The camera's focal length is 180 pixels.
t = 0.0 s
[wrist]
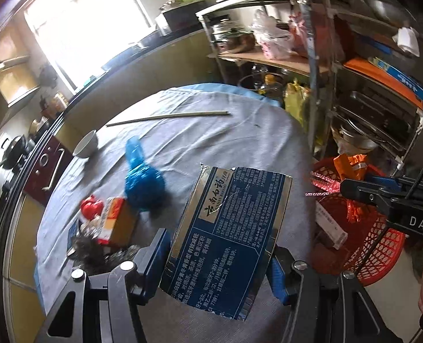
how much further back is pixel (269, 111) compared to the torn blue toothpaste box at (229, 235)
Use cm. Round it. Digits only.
22
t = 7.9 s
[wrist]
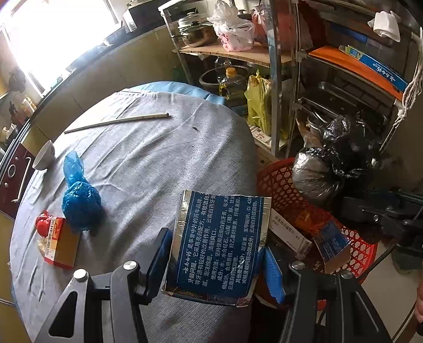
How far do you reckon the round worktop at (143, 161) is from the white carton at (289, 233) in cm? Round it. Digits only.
29
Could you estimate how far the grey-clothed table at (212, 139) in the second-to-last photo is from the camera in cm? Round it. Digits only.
33
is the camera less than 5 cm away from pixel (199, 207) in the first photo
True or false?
false
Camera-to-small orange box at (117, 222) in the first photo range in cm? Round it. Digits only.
23
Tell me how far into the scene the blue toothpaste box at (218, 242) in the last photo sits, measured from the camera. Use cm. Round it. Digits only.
9
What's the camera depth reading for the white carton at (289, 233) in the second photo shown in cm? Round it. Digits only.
30
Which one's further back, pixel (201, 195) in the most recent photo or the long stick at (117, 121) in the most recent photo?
long stick at (117, 121) in the most recent photo
